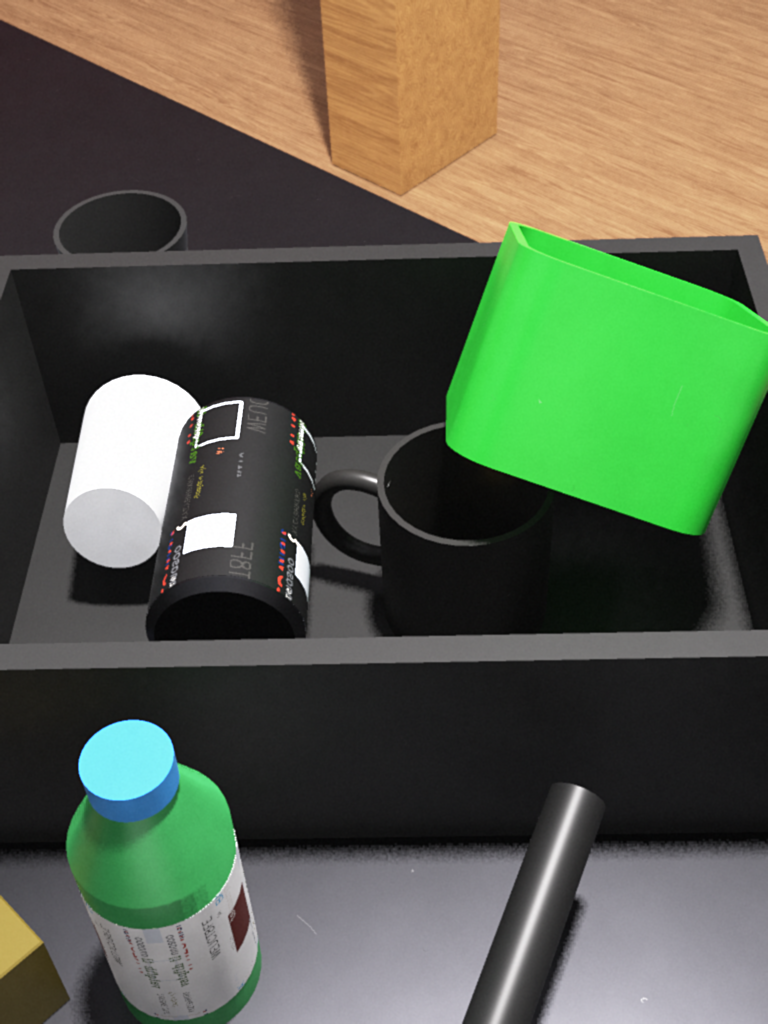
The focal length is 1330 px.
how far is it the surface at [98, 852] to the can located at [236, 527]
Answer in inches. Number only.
6.2
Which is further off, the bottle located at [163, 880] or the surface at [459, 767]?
surface at [459, 767]
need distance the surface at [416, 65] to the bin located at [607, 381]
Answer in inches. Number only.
69.3
